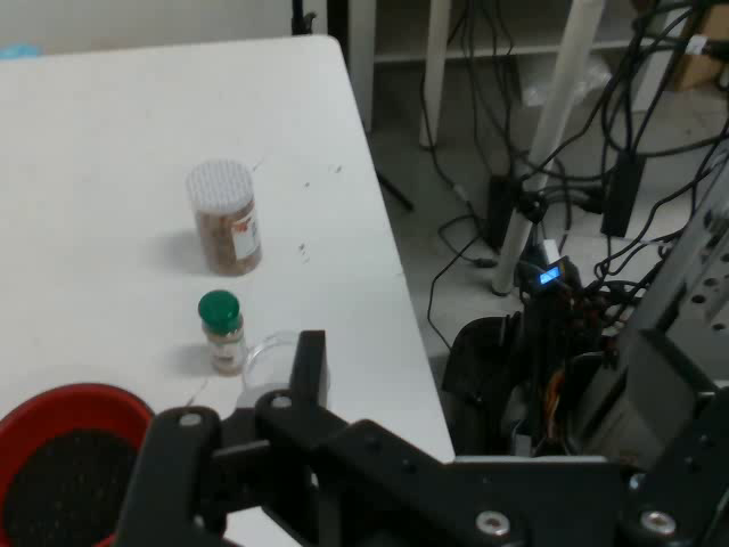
Query: How far back is the spot at pixel <216, 35> relative to the capped jar seen at <226, 217>, as seen by the camera?
1: 51.4 cm 2: 226.1 cm 3: 107.8 cm
Result: 1
Query: depth check: the bowl seen at <67, 409> beyond the spot at pixel <40, 50>?
1: No 2: Yes
Result: 1
Query: Estimate the distance between the camera and the small bottle seen at <221, 332>.
1: 87.9 cm 2: 61.9 cm
Result: 2
Query: How far into the scene is the spot at pixel <271, 214>, counting from the camera?
1: 81.2 cm 2: 214.6 cm 3: 132.0 cm
Result: 1
Query: Can you tell how far the spot at pixel <8, 435> is from the camera?
1: 58.9 cm 2: 33.3 cm 3: 104.3 cm
Result: 1
Query: What's the 3D distance the capped jar seen at <226, 217> to the small bottle seen at <221, 332>?
1: 43.6 cm 2: 12.4 cm 3: 23.3 cm 4: 81.8 cm
Result: 2
